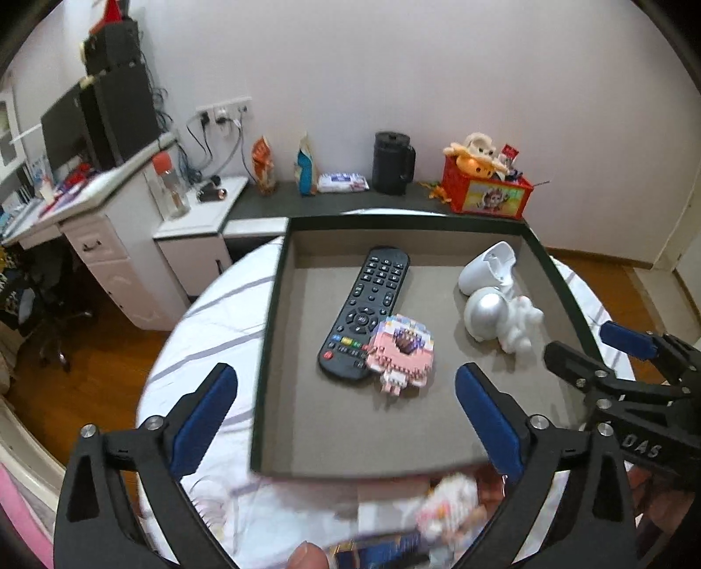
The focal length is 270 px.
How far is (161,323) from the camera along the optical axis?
978 millimetres

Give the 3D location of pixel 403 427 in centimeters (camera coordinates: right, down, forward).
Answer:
(4.1, 10.9, 18.3)

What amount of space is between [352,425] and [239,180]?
1111 mm

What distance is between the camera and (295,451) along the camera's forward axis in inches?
6.71

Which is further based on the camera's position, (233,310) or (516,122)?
(516,122)

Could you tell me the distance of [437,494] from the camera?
11.5cm

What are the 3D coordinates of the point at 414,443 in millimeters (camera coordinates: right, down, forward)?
(49, 120, 175)

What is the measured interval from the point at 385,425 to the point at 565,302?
0.690 ft

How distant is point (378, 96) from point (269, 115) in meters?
0.418

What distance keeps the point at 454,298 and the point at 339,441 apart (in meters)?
0.179

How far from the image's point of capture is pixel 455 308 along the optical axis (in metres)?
0.259

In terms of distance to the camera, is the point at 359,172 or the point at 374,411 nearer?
the point at 374,411

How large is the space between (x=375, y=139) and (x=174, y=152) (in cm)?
83.9

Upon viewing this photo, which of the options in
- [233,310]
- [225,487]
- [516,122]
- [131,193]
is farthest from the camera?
[516,122]

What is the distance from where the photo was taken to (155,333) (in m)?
1.027

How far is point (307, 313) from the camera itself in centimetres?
25.5

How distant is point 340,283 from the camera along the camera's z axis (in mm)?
280

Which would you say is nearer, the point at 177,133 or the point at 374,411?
the point at 374,411

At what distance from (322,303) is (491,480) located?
8.35 inches

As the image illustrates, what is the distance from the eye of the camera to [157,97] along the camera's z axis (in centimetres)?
69.8

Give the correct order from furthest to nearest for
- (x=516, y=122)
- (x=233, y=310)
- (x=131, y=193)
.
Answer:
(x=516, y=122) > (x=131, y=193) > (x=233, y=310)

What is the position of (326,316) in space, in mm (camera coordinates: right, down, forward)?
(-22, 30, 252)

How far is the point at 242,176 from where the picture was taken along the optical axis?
105.2 cm
